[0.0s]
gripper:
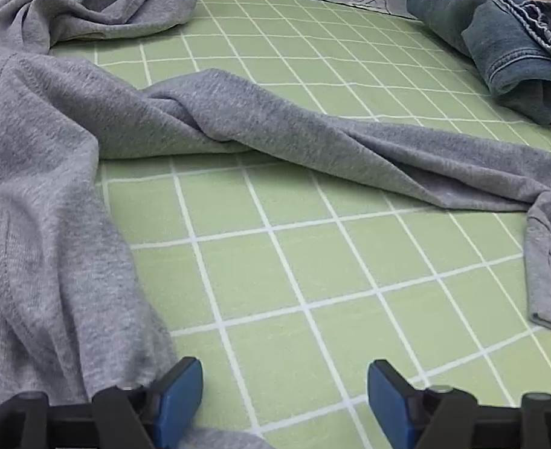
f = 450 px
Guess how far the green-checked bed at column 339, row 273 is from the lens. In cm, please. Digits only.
21.1

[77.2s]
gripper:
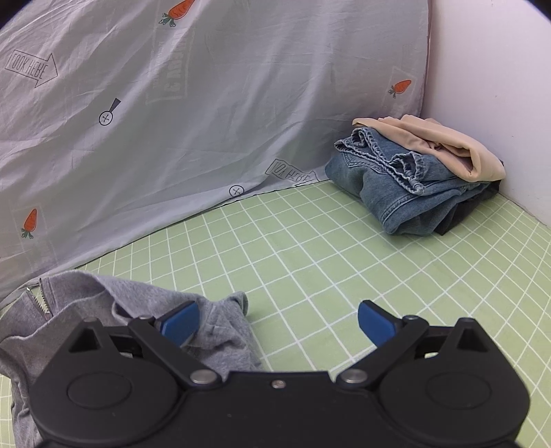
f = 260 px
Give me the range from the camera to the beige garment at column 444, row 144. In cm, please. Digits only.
33.1

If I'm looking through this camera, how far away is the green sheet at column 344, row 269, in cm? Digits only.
33.0

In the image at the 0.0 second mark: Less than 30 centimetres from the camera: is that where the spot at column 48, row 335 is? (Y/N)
Y

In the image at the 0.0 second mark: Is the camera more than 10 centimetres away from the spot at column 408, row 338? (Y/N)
Y

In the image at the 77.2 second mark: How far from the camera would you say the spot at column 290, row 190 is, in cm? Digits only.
50.9

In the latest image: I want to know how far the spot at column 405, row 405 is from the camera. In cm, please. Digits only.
4.2

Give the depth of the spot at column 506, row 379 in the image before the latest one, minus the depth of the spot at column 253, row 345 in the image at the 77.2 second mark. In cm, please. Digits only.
-7.6

